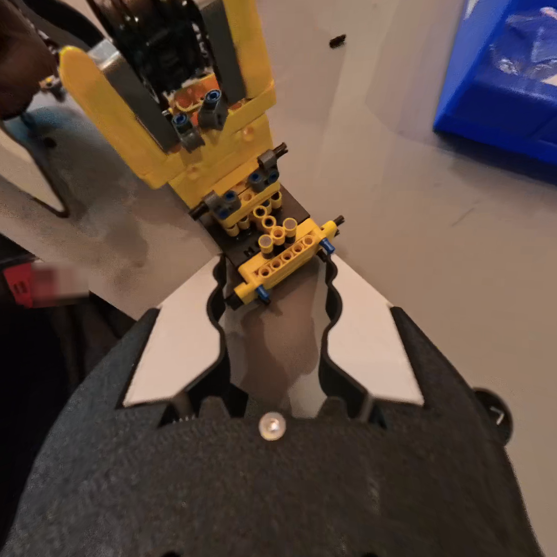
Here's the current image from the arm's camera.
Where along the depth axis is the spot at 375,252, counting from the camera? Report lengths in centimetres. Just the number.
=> 17.1
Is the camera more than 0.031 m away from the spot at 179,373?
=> yes
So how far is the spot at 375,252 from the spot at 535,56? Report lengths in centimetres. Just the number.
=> 24.6
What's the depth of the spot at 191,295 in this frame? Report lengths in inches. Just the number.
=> 3.9
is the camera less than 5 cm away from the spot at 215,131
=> no
